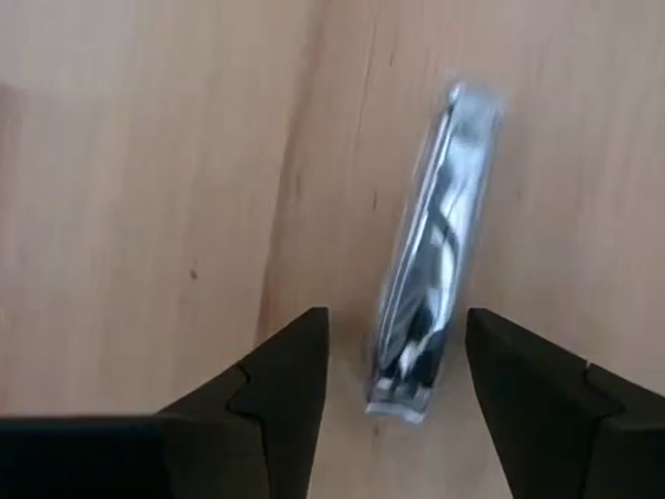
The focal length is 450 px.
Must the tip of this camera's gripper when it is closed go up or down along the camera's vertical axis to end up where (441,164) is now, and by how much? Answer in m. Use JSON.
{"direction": "up", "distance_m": 0.040}

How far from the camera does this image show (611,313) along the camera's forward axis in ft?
0.350

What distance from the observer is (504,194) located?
10.8 centimetres

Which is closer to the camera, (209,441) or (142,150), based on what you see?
(209,441)

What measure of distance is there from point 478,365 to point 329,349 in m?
0.035

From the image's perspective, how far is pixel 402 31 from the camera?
0.359 feet

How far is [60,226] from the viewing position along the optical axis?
11.7 centimetres

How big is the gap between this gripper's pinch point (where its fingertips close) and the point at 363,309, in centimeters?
1.1

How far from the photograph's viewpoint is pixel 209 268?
0.114 metres

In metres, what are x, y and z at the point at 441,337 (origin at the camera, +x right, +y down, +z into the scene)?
(0.025, 0.020, 0.103)

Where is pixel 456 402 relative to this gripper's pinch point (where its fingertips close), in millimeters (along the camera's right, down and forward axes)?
(14, 18, 1)

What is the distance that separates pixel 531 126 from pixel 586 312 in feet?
0.157

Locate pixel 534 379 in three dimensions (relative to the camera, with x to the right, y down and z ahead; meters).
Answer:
(0.033, 0.021, 0.071)

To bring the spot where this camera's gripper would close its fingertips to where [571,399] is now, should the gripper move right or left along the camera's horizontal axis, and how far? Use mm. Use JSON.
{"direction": "right", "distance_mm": 17}

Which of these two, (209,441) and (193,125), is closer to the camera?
(209,441)

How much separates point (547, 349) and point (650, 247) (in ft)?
0.172

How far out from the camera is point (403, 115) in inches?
4.32

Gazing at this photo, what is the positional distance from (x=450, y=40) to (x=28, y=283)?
4.81 inches

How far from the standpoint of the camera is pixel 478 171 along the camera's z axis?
105 mm

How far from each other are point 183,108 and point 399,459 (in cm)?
10.3

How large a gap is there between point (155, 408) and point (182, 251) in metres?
0.040

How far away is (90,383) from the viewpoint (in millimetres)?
117

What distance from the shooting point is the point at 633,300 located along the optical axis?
0.106 metres

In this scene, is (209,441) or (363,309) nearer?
(209,441)

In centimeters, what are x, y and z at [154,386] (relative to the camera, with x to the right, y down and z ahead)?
(-4.5, 3.5, 11.6)
